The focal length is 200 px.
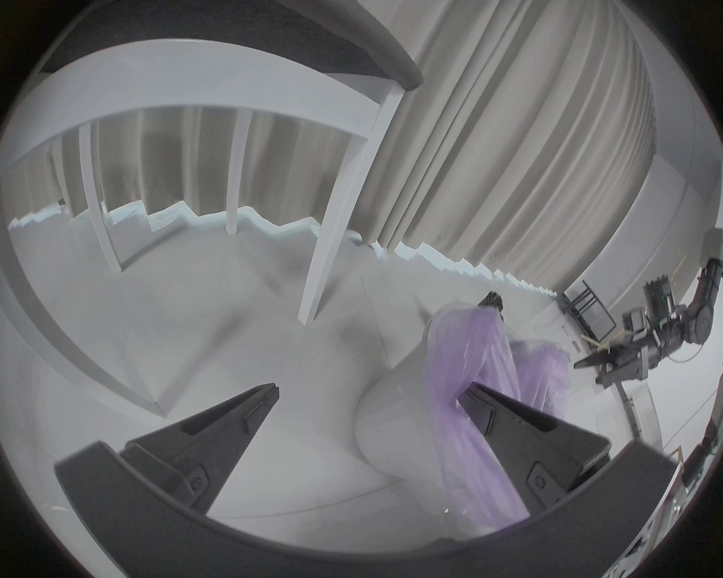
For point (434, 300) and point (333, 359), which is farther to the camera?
point (434, 300)

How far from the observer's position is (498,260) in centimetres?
102.9

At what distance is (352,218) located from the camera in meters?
0.70

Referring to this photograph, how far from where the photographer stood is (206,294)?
352 mm

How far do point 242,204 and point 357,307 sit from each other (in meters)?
0.52

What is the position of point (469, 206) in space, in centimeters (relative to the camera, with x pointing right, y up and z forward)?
(46.9, 36.4, 74.6)

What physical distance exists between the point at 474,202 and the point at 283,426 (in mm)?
971

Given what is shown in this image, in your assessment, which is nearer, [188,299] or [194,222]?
[188,299]

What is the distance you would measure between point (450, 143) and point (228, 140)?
622 mm

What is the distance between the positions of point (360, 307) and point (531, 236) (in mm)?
1225

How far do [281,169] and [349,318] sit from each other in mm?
438

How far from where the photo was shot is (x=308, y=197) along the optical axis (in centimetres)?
59.7

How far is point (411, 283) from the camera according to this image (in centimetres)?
68.3

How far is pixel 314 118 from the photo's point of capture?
0.388ft

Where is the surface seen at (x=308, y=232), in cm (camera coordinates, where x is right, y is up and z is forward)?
(-18.6, 20.4, 66.0)

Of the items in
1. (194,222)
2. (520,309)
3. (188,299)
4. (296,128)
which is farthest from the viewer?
(520,309)

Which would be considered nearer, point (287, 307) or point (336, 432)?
point (336, 432)

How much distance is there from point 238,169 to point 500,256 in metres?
1.30

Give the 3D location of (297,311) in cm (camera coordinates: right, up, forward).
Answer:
(-14.2, -4.7, 42.1)

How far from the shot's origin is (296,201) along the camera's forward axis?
56.0cm

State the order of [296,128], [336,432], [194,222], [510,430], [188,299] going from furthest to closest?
1. [194,222]
2. [296,128]
3. [188,299]
4. [336,432]
5. [510,430]

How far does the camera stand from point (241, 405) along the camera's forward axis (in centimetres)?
6.4

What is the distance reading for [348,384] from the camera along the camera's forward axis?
0.35 m
